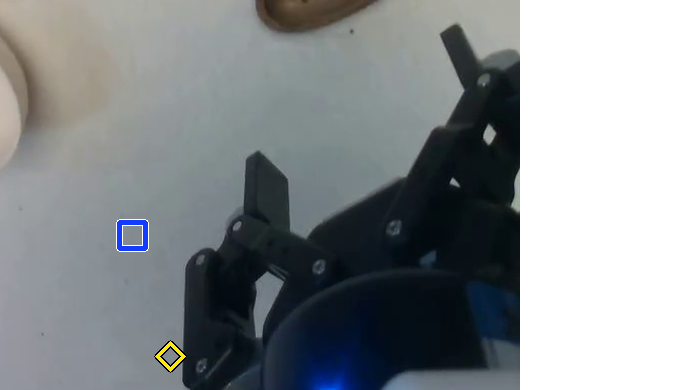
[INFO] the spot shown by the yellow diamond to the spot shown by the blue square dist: 14.9 cm
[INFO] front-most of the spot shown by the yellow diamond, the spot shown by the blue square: The spot shown by the blue square
